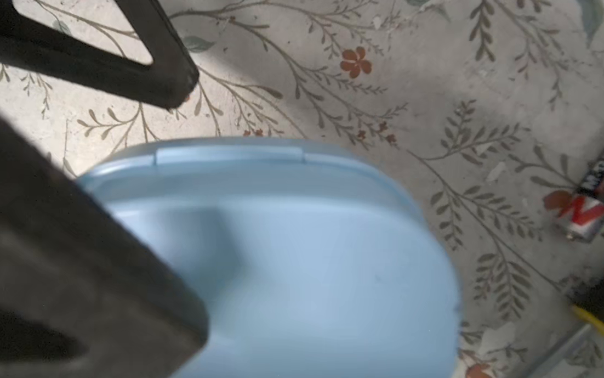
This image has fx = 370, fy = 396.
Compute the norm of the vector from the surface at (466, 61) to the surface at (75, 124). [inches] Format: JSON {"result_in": 7.9}
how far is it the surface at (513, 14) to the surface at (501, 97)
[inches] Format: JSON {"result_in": 1.4}
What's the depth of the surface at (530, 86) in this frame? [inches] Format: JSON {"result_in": 7.3}
